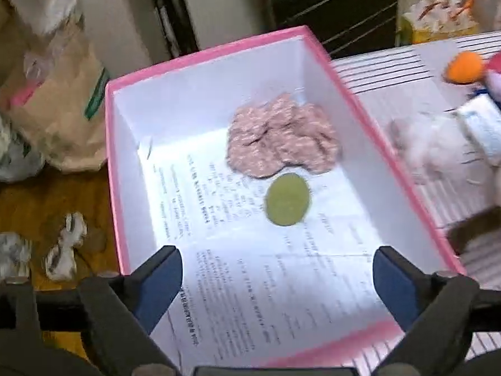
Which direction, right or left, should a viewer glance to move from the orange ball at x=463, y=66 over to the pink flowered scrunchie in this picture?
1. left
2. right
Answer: 1. left
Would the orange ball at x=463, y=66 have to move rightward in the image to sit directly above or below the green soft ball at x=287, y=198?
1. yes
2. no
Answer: 2. no
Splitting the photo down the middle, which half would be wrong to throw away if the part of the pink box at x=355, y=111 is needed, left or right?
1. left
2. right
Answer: 2. right
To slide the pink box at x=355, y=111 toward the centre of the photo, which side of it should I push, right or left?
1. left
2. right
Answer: 2. right
